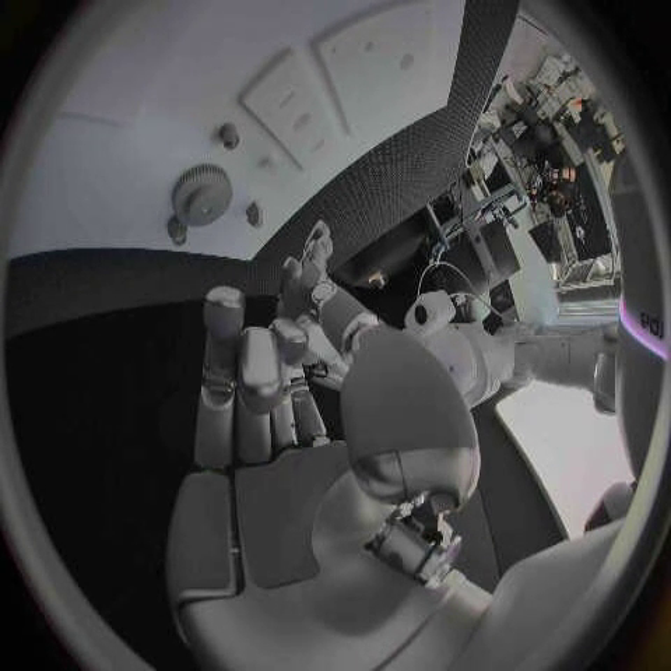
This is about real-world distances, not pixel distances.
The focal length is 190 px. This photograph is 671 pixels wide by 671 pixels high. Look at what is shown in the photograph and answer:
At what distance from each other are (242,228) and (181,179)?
12.1 centimetres

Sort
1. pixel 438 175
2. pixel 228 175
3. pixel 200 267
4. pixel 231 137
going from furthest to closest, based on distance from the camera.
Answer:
1. pixel 438 175
2. pixel 200 267
3. pixel 228 175
4. pixel 231 137

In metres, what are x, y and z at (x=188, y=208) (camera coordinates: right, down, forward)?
(-0.135, -0.096, 0.134)

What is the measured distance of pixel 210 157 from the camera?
0.119 meters

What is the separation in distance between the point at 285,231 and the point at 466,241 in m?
1.253

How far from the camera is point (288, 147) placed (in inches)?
6.05

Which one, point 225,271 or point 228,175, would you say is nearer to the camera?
point 228,175

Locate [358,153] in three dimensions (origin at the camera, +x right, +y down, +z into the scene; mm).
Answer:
(40, -202, 214)

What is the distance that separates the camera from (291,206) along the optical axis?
25.6 centimetres

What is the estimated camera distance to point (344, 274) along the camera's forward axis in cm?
157.5

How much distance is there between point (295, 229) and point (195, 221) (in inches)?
8.06

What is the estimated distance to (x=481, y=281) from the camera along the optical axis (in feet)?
3.148

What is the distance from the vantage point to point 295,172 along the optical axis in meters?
0.199

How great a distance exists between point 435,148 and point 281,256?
0.368m

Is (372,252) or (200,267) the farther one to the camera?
(372,252)

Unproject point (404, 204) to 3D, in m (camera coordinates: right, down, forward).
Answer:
(0.212, -0.295, 0.462)

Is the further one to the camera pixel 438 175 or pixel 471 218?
pixel 471 218

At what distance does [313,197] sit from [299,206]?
0.081 feet

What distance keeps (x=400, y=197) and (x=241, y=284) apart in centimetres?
42.2

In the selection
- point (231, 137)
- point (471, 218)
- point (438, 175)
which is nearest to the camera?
point (231, 137)

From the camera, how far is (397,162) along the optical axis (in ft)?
0.896

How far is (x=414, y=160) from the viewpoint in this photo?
0.918 feet

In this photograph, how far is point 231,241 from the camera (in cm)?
24.2
